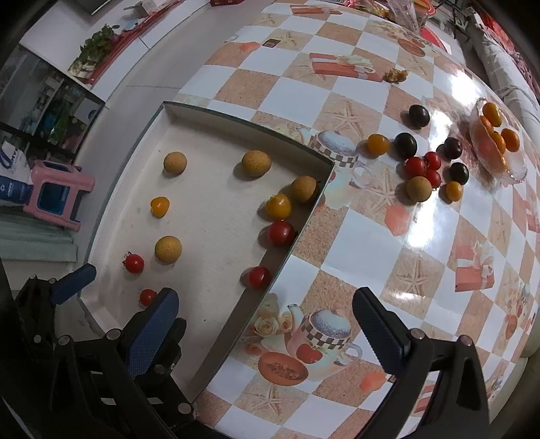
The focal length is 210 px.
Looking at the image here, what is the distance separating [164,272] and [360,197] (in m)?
0.214

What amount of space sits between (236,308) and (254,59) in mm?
316

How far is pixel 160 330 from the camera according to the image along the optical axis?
8.1 centimetres

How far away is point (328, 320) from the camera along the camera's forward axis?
0.175 m

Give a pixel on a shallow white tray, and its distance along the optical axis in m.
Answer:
(252, 126), 0.172 m

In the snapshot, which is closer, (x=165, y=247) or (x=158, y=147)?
(x=165, y=247)

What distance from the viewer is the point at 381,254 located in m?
0.174

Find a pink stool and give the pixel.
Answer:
(55, 192)

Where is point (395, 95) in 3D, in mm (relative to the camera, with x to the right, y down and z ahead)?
(165, -172, 182)

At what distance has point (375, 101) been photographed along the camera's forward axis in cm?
18.7

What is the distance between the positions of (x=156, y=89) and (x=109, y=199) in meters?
1.260

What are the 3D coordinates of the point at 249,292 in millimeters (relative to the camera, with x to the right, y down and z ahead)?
(-15, 57, 186)

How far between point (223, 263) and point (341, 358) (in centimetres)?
15.3

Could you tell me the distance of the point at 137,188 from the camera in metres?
0.221

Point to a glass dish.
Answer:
[516,174]

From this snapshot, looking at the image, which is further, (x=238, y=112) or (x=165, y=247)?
(x=238, y=112)

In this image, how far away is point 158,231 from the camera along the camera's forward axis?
208 millimetres

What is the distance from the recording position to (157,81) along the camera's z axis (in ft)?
3.175

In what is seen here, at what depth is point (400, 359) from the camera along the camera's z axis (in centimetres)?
5.4

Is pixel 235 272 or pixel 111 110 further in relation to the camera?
pixel 111 110
